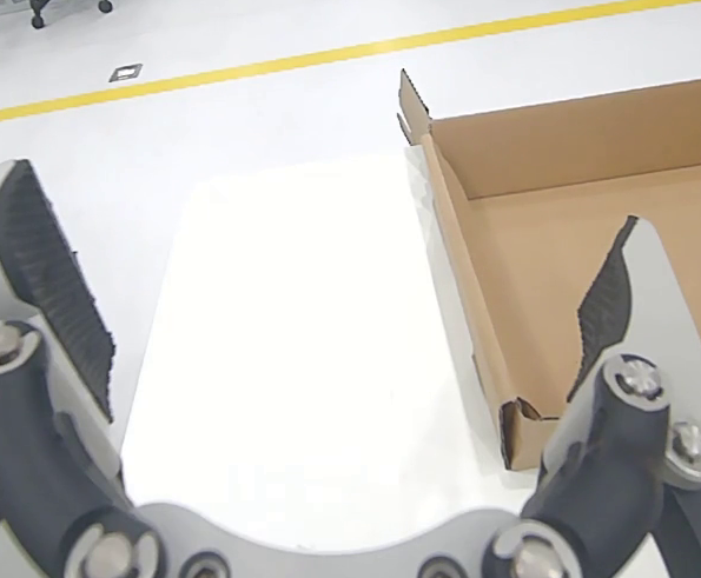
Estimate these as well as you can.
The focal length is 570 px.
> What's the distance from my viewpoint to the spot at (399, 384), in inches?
13.8
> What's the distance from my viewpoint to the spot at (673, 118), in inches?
15.8
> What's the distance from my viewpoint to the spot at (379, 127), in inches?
67.3
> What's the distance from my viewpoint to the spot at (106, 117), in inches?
76.6
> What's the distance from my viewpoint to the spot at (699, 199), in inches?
15.8
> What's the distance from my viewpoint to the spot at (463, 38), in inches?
77.5
